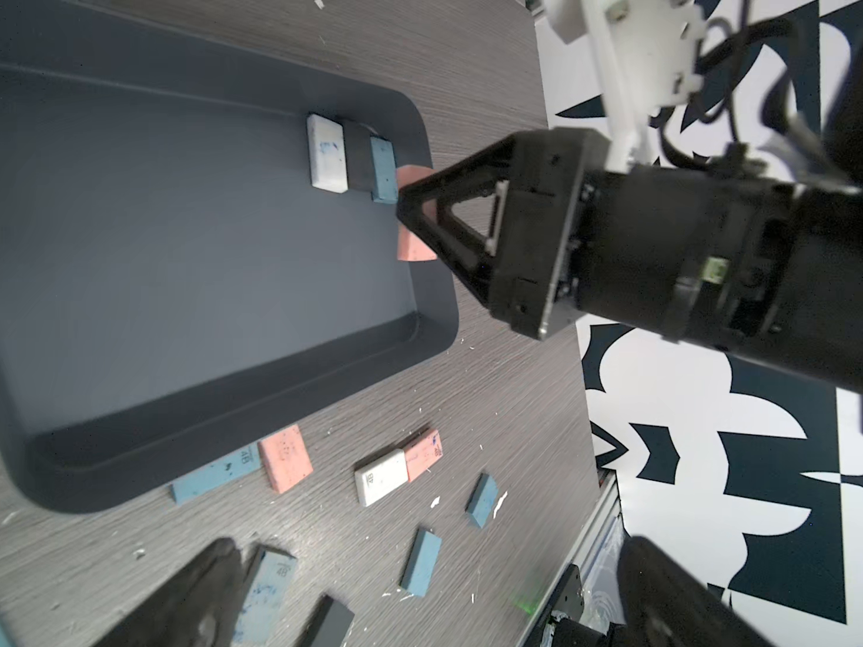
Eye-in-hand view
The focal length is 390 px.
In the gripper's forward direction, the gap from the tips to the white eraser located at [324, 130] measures 240 millimeters.
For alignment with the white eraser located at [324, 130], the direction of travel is left.
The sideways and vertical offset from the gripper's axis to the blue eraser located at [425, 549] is 3 millimeters right and 212 millimeters down.
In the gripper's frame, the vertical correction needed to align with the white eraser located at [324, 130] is 86 millimeters up.
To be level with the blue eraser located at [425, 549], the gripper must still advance 160 millimeters.
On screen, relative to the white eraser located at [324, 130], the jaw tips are lower.
